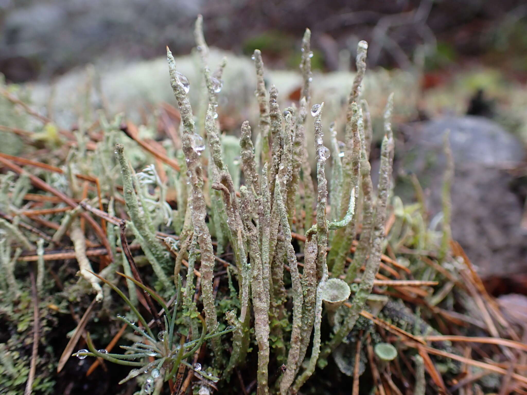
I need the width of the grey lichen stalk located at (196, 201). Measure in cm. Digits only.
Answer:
0.2
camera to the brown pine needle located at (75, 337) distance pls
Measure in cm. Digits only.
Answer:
9.0
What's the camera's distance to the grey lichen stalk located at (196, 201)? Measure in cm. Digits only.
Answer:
7.3
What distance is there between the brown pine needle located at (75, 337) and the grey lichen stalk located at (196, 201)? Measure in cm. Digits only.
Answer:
4.2
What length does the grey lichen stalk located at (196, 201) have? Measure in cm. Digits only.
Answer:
5.0
